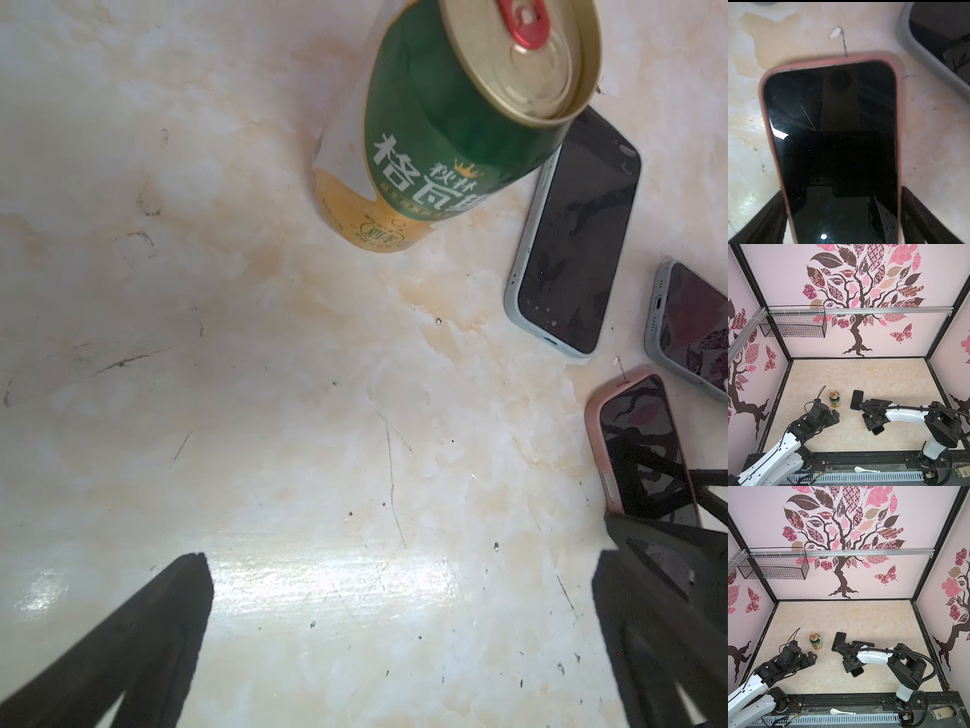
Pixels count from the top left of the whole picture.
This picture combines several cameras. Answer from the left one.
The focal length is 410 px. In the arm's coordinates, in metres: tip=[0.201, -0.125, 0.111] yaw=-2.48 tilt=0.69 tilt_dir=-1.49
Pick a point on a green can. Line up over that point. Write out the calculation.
Green can: pixel (446, 126)
Where the gripper would land: (302, 485)
Gap right in the picture ≈ 0.015 m
Gap up in the picture ≈ 0.107 m
Picture right, in the arm's axes = (cos(yaw), sin(yaw)) = (cos(-2.48), sin(-2.48)) = (-0.789, -0.614)
Picture up, in the arm's axes = (-sin(yaw), cos(yaw)) = (0.614, -0.789)
Move = gap right × picture right + gap up × picture up = 0.015 × (-0.789, -0.614) + 0.107 × (0.614, -0.789) = (0.054, -0.094) m
Goal = tip + move = (0.201, -0.125) + (0.054, -0.094) = (0.255, -0.219) m
Distance to move = √(0.054² + (-0.094)²) = 0.108 m
Lined up before moving (within 0.02 m)? 0.108 ≥ 0.02, so no
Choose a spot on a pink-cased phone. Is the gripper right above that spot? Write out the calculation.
Pink-cased phone: pixel (636, 434)
Where the gripper would land: (302, 485)
Gap right in the picture ≈ 0.218 m
Gap up in the picture ≈ 0.011 m
Picture right, in the arm's axes = (cos(yaw), sin(yaw)) = (cos(-2.48), sin(-2.48)) = (-0.789, -0.614)
Picture up, in the arm's axes = (-sin(yaw), cos(yaw)) = (0.614, -0.789)
Move = gap right × picture right + gap up × picture up = 0.218 × (-0.789, -0.614) + 0.011 × (0.614, -0.789) = (-0.165, -0.143) m
Goal = tip + move = (0.201, -0.125) + (-0.165, -0.143) = (0.036, -0.268) m
Distance to move = √((-0.165)² + (-0.143)²) = 0.218 m
Lined up (within 0.02 m)? 0.218 ≥ 0.02, so no
